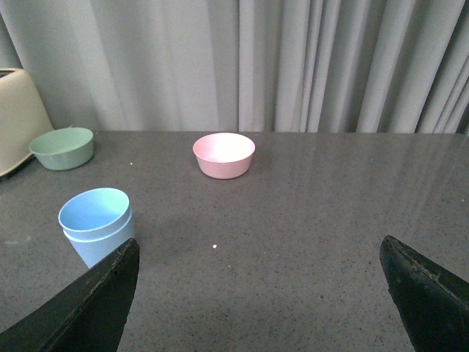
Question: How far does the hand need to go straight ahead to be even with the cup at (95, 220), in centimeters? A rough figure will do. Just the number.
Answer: 22

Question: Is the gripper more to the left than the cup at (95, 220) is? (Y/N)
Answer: N

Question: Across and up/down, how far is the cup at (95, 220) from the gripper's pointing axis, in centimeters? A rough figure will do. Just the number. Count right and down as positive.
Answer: (-19, 16)

